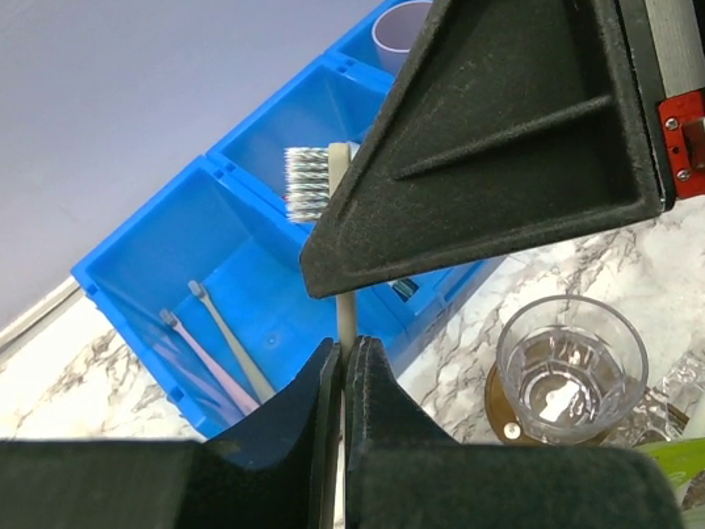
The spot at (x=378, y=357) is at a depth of 0.13 m.
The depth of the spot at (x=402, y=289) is 0.44 m.
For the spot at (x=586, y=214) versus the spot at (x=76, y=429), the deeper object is the spot at (x=76, y=429).
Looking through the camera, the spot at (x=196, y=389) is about 0.38 m away.
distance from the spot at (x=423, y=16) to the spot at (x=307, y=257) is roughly 0.47 m
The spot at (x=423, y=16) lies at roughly 0.52 m from the camera.
